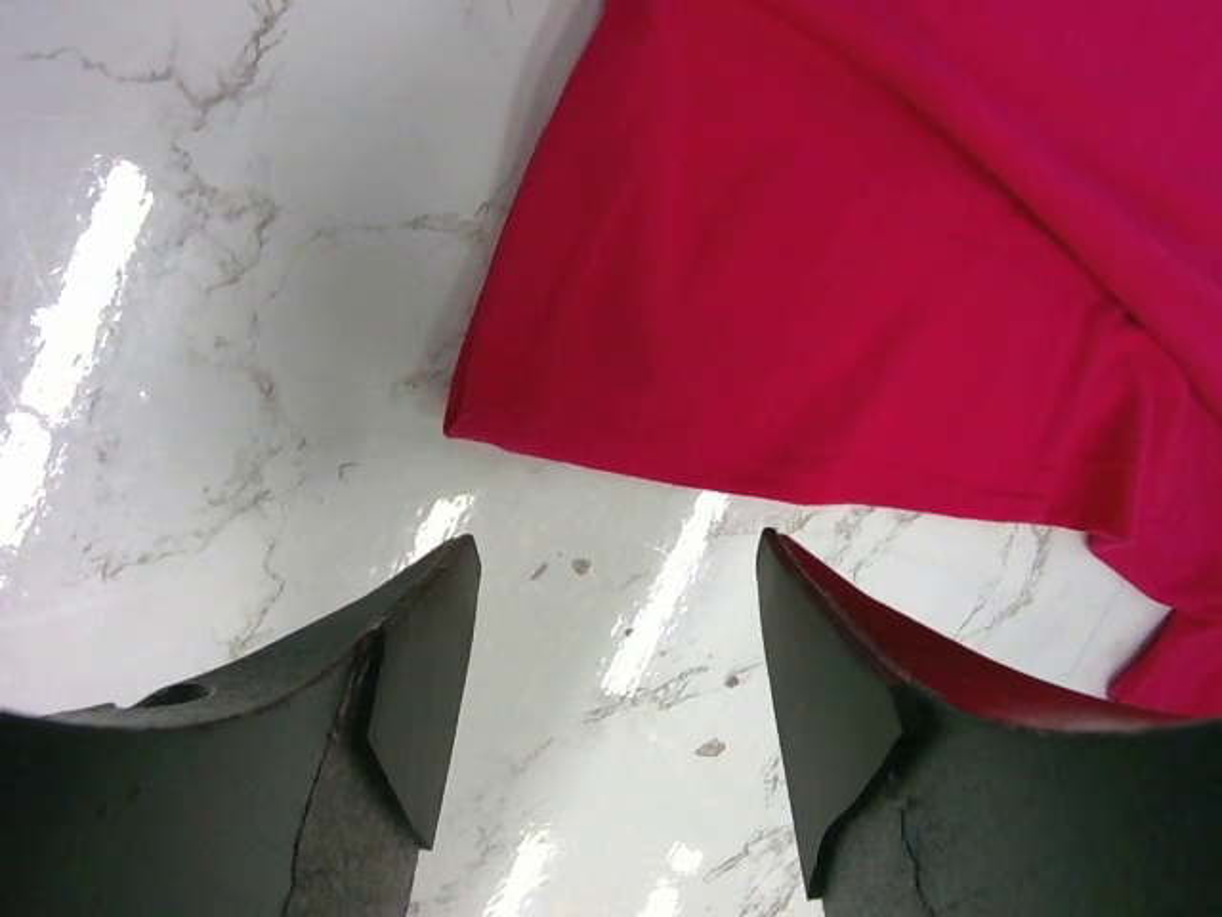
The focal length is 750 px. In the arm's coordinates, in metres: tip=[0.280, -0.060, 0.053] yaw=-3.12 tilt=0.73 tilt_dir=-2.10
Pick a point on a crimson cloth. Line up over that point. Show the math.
Crimson cloth: pixel (884, 253)
Going straight down, the gripper lands at: (542, 493)
Offset right in the image ≈ 0.099 m
Offset up in the image ≈ 0.058 m
Image right, in the arm's axes = (cos(yaw), sin(yaw)) = (cos(-3.12), sin(-3.12)) = (-1.000, -0.022)
Image up, in the arm's axes = (-sin(yaw), cos(yaw)) = (0.022, -1.000)
Move = offset right × image right + offset up × image up = 0.099 × (-1.000, -0.022) + 0.058 × (0.022, -1.000) = (-0.098, -0.060) m
Target = tip + move = (0.280, -0.060) + (-0.098, -0.060) = (0.182, -0.120) m
Distance to move = √((-0.098)² + (-0.060)²) = 0.115 m
Lined up to begin with (within 0.02 m)? 0.115 ≥ 0.02, so no
